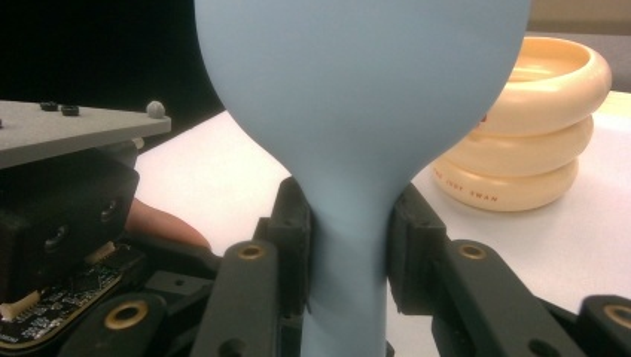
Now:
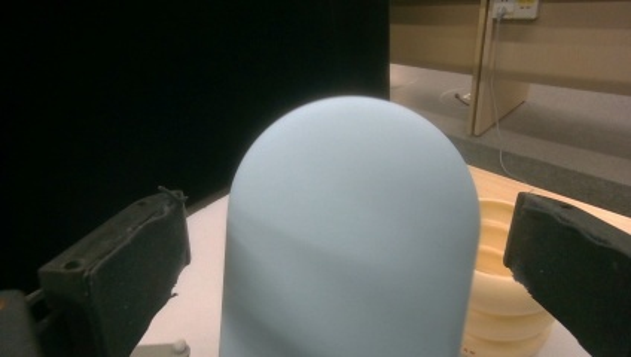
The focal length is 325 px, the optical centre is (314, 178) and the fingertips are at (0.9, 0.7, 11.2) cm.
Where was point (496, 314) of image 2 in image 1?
[520, 135]
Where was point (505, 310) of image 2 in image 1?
[535, 125]
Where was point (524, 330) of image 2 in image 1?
[555, 157]
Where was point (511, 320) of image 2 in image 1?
[541, 141]
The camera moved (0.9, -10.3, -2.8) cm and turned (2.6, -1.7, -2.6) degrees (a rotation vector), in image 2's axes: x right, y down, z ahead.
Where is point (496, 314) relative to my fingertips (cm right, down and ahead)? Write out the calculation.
Match in image 1: (520, 135)
Lens distortion: small
Corrected for the turn = (520, 135) rotated by (-2.6, 1.7, 2.6) degrees = (534, 159)
Shift in y = 159 - 314 = -155 px
Pixels from centre = 159 - 178 = -19 px
Depth = (focal length · move down - pixels from centre · move ahead) / shift = (325 · (-10.3) - (-19) · (-2.8)) / (-155) = (-3347.5 - 53.2) / (-155) = -3400.7 / (-155) = 21.9 cm
Right of the camera ≈ 12.4 cm
Down from the camera ≈ 9.3 cm
From the fingertips = (right, down, depth) - fingertips = (12.4, 9.3, 21.9) - (0.9, 0.7, 11.2) = (11.5, 8.6, 10.7) cm
Between the fingers? no
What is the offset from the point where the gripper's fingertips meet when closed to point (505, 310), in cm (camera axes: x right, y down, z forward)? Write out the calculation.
Match in image 1: (535, 125)
Lens distortion: small
Corrected for the turn = (535, 125) rotated by (-2.6, 1.7, 2.6) degrees = (550, 150)
Shift in y = 150 - 310 = -160 px
Pixels from centre = 150 - 178 = -28 px
Depth = (focal length · move down - pixels from centre · move ahead) / shift = (325 · (-10.3) - (-28) · (-2.8)) / (-160) = (-3347.5 - 78.4) / (-160) = -3425.9 / (-160) = 21.4 cm
Right of the camera ≈ 12.7 cm
Down from the camera ≈ 8.8 cm
From the fingertips = (right, down, depth) - fingertips = (12.7, 8.8, 21.4) - (0.9, 0.7, 11.2) = (11.8, 8.1, 10.2) cm
Between the fingers? no
